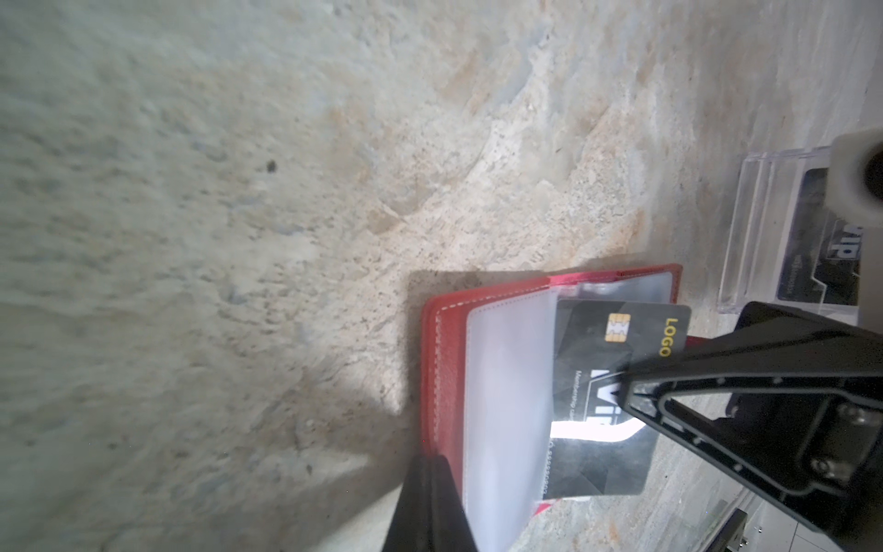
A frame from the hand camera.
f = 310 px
Q1. For the fingers to point straight at the black card at pixel (587, 344), how much horizontal and vertical travel is needed?
Options: 6.8 cm right and 1.2 cm up | 6.8 cm left and 1.2 cm up
A1. 6.8 cm right and 1.2 cm up

Q2. Determine if the end effector, advanced 3 cm along its pointing direction, would still be short of the black card at pixel (587, 344).
Options: No | Yes
A2. Yes

